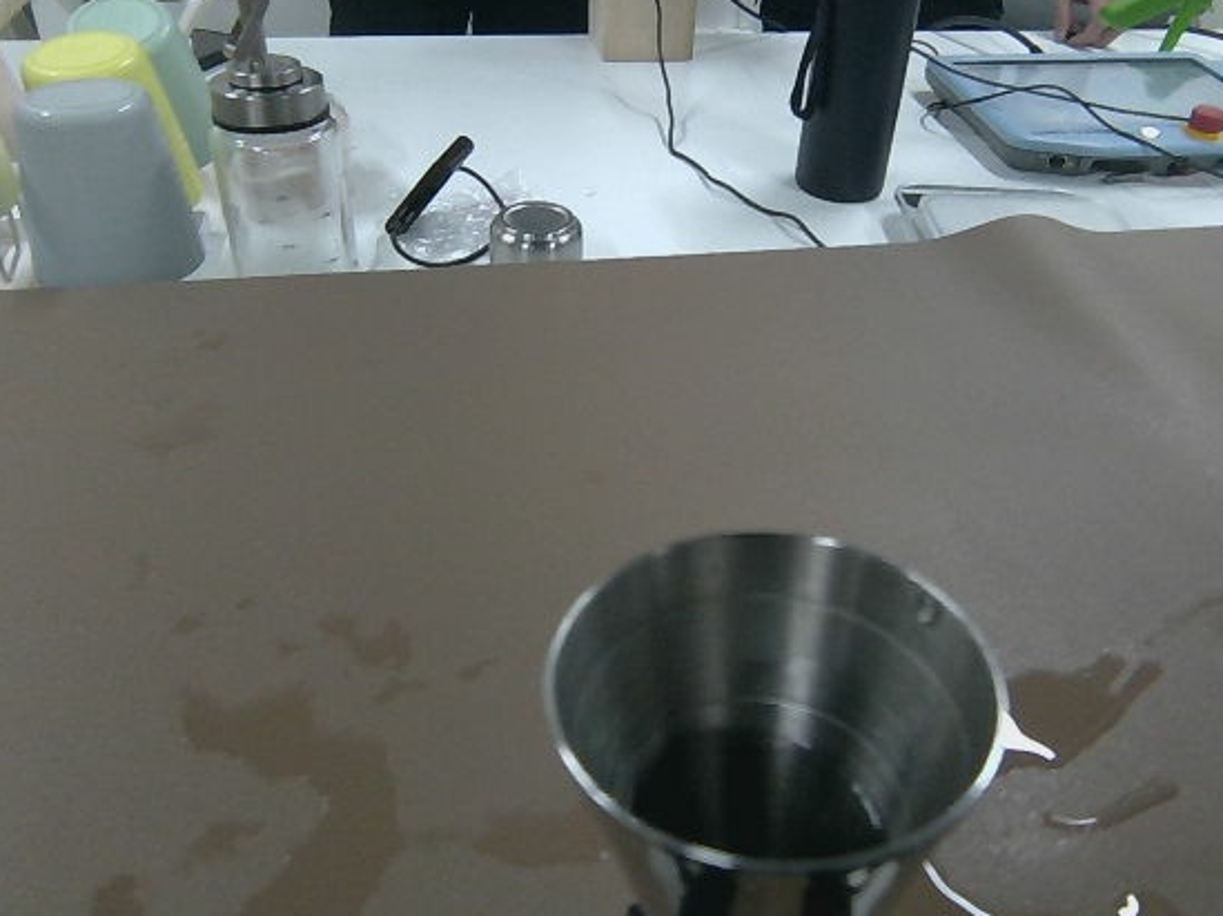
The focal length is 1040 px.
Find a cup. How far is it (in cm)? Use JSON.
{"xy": [774, 709], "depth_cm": 19.2}
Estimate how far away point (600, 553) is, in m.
0.330
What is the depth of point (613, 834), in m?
0.148
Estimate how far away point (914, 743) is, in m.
0.176
